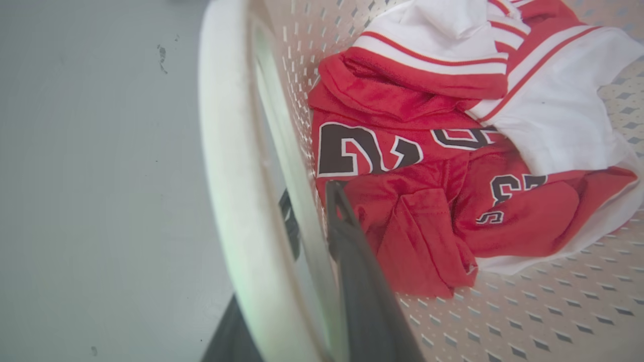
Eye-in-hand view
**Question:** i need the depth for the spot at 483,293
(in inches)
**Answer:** ~7.8 in

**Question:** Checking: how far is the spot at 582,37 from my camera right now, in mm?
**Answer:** ~186 mm

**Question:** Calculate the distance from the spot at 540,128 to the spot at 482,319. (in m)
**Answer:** ~0.157 m

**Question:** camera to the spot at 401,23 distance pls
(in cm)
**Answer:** ~19.1 cm

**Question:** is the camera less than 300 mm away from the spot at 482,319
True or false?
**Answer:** True

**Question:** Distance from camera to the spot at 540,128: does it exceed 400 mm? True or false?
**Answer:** False

